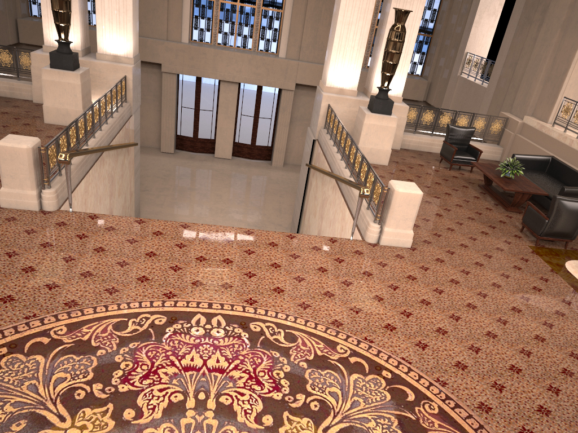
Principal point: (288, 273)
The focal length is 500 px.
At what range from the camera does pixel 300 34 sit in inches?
644

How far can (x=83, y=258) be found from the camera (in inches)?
213

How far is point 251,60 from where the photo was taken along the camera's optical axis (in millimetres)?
16318

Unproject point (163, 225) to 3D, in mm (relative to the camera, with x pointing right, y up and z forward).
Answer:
(-1598, 611, 6356)

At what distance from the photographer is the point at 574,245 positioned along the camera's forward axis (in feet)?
26.0

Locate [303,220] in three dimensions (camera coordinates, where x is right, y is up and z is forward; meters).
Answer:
(0.35, 1.25, 11.77)

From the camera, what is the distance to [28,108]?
981cm

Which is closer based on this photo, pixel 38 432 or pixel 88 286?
pixel 38 432

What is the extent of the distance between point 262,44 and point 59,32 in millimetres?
9582

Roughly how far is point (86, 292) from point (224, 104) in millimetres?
13667

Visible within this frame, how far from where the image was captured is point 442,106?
16.5 metres

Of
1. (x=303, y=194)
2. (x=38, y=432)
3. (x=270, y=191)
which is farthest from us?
(x=270, y=191)

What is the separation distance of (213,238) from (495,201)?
5.69 m

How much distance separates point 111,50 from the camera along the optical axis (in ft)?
33.1

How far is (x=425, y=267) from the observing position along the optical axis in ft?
21.2

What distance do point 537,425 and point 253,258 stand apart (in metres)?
3.42

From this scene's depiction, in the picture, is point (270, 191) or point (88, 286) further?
point (270, 191)

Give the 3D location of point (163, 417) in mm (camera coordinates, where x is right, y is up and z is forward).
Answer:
(-931, -1073, 3702)

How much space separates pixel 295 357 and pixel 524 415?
2.05 metres

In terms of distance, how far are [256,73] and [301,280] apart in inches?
505

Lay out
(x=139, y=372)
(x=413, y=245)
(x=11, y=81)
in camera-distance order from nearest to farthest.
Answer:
(x=139, y=372)
(x=413, y=245)
(x=11, y=81)

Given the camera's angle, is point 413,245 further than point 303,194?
No

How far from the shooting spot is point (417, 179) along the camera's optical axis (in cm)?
968
